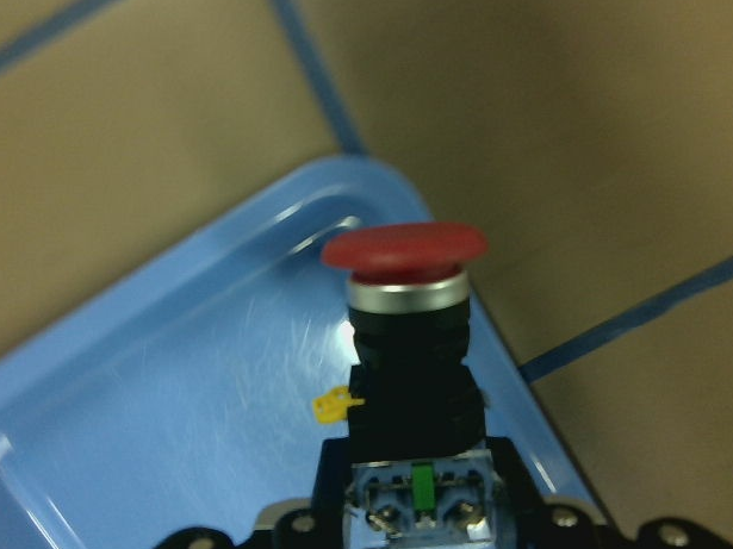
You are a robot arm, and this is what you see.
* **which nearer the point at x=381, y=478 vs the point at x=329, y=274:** The point at x=381, y=478
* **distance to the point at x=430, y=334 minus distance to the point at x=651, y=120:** -0.125 m
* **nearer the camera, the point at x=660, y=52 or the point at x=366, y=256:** The point at x=366, y=256
